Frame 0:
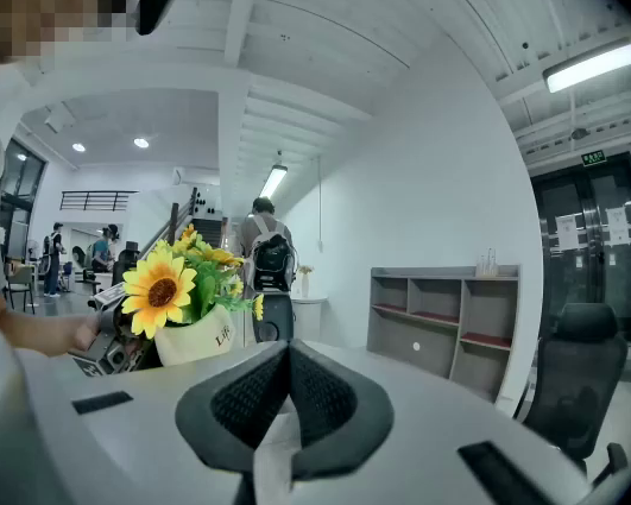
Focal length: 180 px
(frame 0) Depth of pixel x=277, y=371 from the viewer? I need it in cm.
8.8 cm.
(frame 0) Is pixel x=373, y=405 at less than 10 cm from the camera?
Yep.
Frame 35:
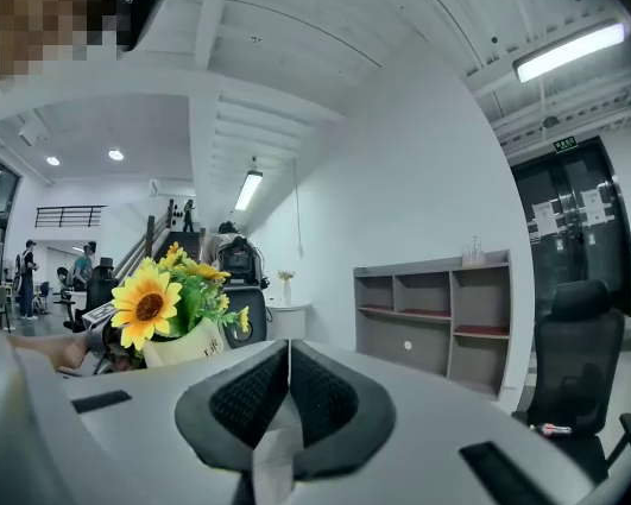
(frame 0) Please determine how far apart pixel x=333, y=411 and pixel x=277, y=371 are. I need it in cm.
3.8 cm.
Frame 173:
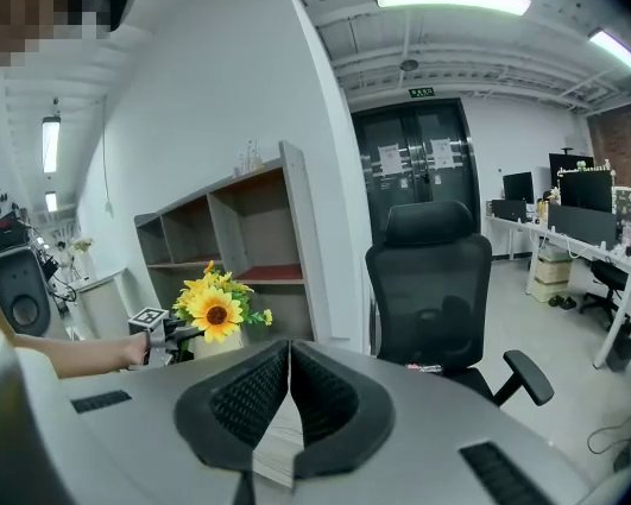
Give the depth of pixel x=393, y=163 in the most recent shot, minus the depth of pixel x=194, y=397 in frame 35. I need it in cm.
232.3 cm.
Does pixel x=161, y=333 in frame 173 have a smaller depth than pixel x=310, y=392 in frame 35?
Nope.
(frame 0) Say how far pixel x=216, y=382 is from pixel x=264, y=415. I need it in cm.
3.9 cm.
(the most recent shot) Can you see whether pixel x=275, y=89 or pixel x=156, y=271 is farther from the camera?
Pixel x=156, y=271.
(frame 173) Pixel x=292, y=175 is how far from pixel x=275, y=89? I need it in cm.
29.2 cm.
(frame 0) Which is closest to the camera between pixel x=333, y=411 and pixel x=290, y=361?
Pixel x=333, y=411.
